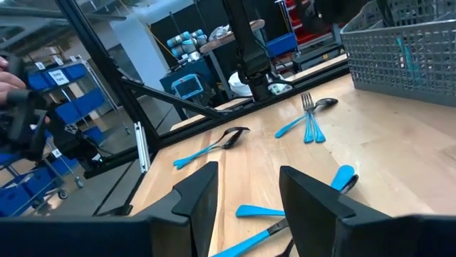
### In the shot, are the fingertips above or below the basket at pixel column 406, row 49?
below

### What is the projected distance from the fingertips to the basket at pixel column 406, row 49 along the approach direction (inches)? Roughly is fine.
12 inches

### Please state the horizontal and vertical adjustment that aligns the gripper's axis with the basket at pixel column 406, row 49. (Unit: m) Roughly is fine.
right 0.27 meters and up 0.05 meters

